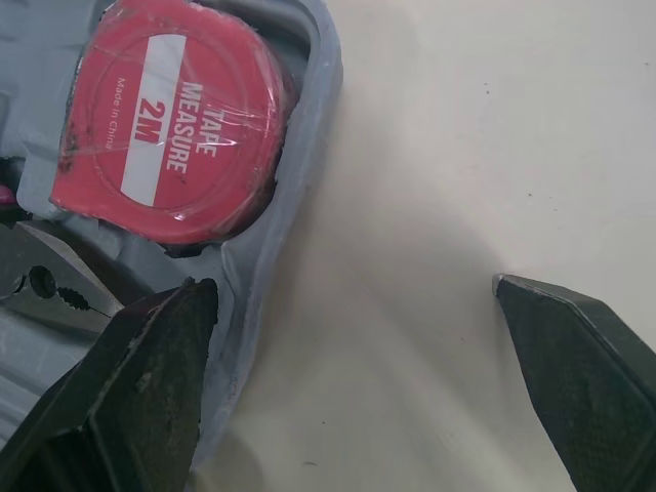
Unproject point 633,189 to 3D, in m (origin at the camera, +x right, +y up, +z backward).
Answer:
(0.072, 0.014, -0.094)

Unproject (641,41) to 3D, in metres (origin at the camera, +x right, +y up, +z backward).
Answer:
(0.074, 0.049, -0.094)

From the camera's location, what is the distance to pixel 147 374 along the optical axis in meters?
0.062

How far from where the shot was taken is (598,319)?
6.9 centimetres

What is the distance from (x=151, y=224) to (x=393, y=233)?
0.194ft

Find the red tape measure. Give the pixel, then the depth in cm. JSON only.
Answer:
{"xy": [175, 123], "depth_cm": 8.7}

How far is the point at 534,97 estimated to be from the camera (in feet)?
0.324

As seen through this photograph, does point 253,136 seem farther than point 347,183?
No

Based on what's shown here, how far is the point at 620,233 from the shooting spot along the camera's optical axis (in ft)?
0.305

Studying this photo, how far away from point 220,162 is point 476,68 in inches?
2.69

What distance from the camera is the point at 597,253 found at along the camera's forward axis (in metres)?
0.094

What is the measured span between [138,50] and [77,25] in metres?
0.040

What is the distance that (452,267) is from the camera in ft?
0.337

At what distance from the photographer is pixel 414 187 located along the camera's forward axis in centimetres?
10.5

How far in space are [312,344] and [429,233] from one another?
4.4 centimetres

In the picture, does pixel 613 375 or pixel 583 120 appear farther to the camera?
pixel 583 120

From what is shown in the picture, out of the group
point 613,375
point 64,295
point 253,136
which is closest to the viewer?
point 613,375

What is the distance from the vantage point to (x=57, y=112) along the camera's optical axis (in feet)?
0.367
